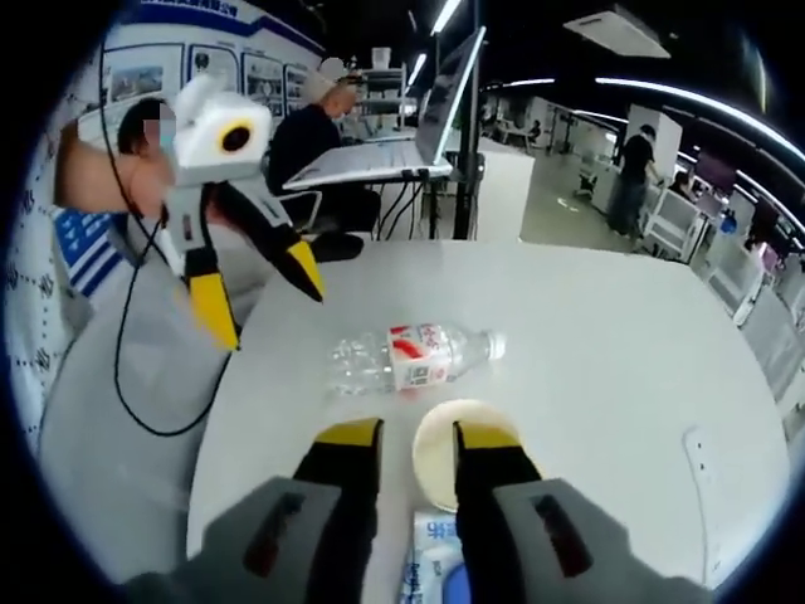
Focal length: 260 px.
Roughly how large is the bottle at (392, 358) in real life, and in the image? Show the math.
Real size ≈ 17.5 cm
Edges: (331, 368), (505, 342)
Size in pixels = √((505 - 331)² + (368 - 342)²) = 176 px
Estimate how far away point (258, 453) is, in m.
0.19
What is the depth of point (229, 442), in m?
0.19
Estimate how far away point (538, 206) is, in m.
2.81
